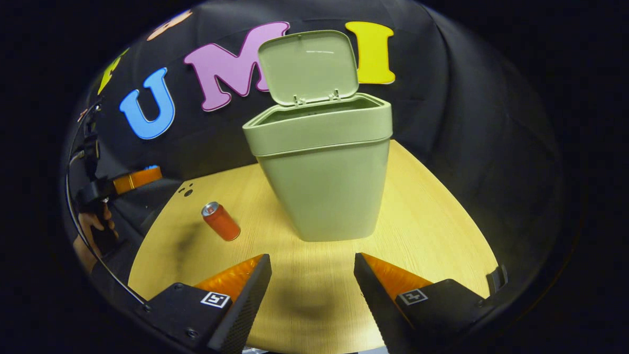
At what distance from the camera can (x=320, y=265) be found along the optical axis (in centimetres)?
29.4

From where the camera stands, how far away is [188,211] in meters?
0.541

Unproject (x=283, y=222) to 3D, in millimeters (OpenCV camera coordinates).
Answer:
(-80, 133, 420)

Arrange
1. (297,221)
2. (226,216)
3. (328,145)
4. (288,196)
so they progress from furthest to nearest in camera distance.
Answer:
(226,216)
(297,221)
(288,196)
(328,145)

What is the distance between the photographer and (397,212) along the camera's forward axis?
0.364 m

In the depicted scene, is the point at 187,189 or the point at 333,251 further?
the point at 187,189

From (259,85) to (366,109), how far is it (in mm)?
424

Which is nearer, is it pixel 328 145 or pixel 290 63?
pixel 328 145

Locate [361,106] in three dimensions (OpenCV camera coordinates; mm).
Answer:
(94, -159, 306)

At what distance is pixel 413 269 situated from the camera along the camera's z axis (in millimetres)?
234

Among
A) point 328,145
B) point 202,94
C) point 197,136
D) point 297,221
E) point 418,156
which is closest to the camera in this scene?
point 328,145

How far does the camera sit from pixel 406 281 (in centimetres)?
8.0

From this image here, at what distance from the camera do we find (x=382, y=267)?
0.349 ft

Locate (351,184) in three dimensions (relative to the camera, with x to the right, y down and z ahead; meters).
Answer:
(0.051, 0.011, 0.233)

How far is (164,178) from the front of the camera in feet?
2.250

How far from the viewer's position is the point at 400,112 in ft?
1.780

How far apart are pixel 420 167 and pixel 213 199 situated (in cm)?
76.4

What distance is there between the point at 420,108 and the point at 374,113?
54.4 centimetres

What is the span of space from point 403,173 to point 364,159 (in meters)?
0.349

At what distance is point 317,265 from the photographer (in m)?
0.296

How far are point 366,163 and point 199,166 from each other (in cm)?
76.9

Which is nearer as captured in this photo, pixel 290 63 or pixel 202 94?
pixel 290 63

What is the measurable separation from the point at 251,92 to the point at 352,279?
617 millimetres
